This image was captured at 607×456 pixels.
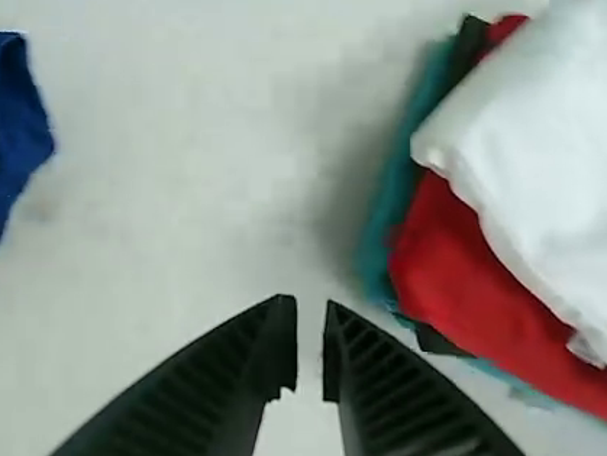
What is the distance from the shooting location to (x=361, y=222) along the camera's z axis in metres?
0.280

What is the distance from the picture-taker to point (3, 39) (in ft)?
0.759

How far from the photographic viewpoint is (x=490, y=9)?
313 mm

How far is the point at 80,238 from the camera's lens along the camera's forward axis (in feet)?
0.846

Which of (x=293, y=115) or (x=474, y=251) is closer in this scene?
(x=474, y=251)

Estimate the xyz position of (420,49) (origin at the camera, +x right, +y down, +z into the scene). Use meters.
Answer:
(0.055, -0.083, 0.302)

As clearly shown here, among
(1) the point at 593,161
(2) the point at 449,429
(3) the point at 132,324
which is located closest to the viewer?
(2) the point at 449,429

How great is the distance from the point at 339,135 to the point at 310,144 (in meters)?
0.014

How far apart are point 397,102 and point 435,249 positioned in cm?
9.5

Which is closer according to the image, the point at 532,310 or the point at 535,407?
the point at 532,310

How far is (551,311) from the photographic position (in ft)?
0.734

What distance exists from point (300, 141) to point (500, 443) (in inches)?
8.12

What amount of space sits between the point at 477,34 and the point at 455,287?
12.1cm

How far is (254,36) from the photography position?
11.37 inches

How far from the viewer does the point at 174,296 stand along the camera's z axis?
260 millimetres

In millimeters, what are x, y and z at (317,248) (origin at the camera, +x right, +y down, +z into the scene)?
(6, 9, 274)

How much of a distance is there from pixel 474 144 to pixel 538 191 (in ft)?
0.087

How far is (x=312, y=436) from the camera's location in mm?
257

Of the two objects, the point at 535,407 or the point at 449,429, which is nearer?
the point at 449,429

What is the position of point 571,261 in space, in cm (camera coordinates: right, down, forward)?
(8.5, 1.1, 20.5)

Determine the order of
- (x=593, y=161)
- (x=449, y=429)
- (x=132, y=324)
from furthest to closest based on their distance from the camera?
1. (x=132, y=324)
2. (x=593, y=161)
3. (x=449, y=429)

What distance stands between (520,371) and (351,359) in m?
0.136

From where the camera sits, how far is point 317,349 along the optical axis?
0.265 m
